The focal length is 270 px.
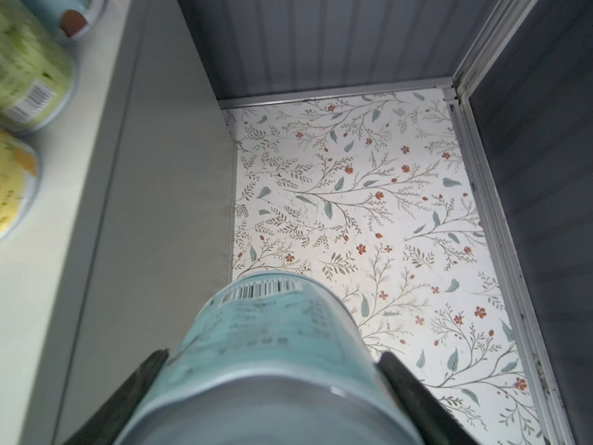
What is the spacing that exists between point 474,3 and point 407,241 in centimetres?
40.4

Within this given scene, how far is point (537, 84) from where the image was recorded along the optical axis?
1.501 feet

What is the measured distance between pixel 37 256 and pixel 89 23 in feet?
0.562

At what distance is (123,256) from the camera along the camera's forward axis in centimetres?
18.1

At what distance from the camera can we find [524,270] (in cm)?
50.3

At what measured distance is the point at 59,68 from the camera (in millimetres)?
162

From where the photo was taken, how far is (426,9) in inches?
18.99

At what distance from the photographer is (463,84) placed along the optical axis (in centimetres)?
60.8

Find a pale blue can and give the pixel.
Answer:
(269,345)

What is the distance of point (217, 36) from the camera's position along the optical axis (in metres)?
0.491

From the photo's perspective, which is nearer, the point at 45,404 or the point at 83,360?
the point at 45,404

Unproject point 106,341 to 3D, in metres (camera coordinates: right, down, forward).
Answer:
(-0.122, 0.072, 0.162)

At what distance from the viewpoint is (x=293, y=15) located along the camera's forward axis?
469mm

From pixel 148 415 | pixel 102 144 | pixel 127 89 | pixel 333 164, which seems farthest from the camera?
pixel 333 164

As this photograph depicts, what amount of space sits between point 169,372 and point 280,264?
42.3 centimetres

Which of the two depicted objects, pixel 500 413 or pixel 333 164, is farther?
pixel 333 164

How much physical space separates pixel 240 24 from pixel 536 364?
0.716 metres

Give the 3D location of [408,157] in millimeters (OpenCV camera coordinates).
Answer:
(217, -121, 542)
